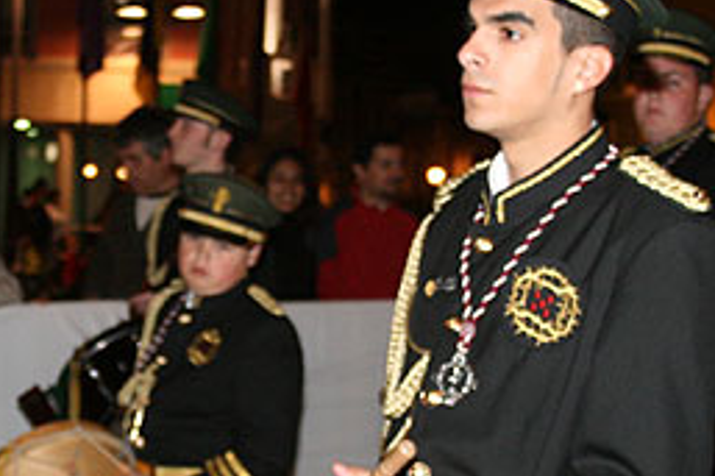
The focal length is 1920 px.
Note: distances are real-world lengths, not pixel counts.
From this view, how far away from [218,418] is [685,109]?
1.82m

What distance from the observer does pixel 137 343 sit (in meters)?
6.81

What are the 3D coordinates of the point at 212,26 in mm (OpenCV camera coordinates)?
(-1360, -1981, 18098)

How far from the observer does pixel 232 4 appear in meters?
42.8

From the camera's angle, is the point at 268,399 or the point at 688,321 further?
the point at 268,399

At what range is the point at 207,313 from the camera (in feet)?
20.0

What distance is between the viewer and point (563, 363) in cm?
316

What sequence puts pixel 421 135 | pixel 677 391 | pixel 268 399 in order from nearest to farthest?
pixel 677 391, pixel 268 399, pixel 421 135

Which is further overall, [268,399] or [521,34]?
[268,399]

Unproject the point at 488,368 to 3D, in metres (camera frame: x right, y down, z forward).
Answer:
(0.22, 0.22, 3.22)

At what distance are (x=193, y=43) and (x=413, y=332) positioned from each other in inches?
1329

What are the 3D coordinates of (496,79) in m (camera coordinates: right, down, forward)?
(0.23, -0.27, 3.27)

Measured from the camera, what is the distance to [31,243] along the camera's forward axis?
19103mm

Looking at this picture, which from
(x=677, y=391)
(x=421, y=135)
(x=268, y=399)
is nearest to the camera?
(x=677, y=391)

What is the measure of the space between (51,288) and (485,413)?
14.4 m

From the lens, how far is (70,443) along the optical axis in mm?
5633

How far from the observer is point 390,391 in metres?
3.48

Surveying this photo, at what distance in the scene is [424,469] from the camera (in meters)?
3.26

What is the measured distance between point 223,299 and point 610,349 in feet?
10.3

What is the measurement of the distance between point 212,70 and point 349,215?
6.22 metres

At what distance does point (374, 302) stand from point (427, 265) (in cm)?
699

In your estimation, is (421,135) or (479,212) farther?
(421,135)

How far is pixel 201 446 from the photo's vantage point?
594 cm
